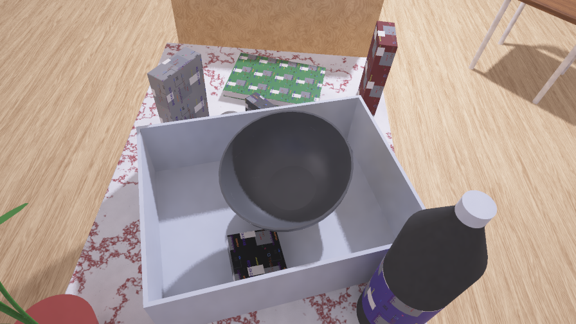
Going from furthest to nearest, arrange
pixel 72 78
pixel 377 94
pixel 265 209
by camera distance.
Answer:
1. pixel 72 78
2. pixel 377 94
3. pixel 265 209

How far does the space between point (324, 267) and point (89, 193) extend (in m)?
1.283

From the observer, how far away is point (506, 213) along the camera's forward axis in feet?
5.074

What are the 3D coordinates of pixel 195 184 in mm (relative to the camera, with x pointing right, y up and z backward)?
(-171, -42, -693)

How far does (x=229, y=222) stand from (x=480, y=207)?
42.4 cm

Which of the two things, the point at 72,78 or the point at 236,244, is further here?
the point at 72,78

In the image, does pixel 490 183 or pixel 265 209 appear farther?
pixel 490 183

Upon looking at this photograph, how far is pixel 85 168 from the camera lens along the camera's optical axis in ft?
5.086

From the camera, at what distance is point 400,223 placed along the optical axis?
0.625m

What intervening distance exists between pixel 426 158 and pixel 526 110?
71.6 centimetres

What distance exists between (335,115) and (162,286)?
16.61 inches

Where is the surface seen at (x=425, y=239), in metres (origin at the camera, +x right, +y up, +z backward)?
(0.134, -0.076, -0.366)

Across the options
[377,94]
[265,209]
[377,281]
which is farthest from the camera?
[377,94]

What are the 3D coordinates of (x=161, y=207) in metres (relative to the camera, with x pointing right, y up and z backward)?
(-0.223, -0.080, -0.658)

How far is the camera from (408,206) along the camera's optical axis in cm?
58.9

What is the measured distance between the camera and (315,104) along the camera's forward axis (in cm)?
68.1

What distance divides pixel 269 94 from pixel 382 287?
1.683ft

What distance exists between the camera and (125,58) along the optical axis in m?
2.013

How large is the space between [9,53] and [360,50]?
191.0 centimetres

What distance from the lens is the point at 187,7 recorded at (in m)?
1.024

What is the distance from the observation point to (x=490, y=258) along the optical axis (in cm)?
141.4

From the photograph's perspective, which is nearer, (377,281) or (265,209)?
(377,281)

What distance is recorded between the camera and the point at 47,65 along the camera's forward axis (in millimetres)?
1936
